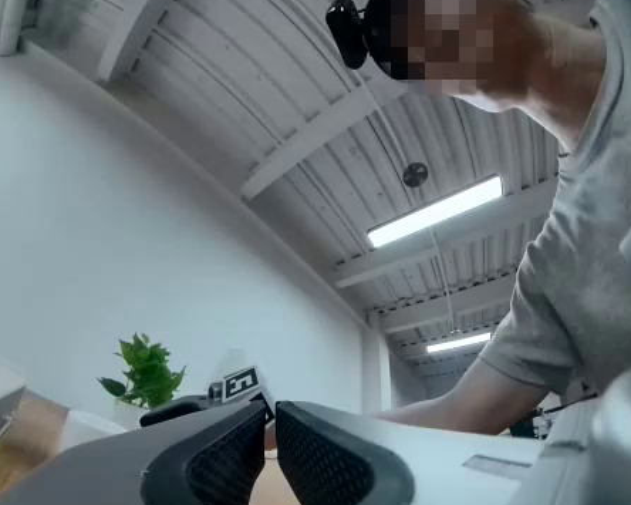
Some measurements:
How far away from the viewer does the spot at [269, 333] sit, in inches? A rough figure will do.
Its depth is about 69 in.

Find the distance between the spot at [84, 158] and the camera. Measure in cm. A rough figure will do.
It's roughly 91 cm from the lens.

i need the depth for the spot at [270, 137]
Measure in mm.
Around 1917 mm.

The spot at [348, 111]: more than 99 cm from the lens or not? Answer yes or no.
yes

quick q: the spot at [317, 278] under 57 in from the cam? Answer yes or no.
no

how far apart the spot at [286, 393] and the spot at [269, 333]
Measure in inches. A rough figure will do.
23 in or so.

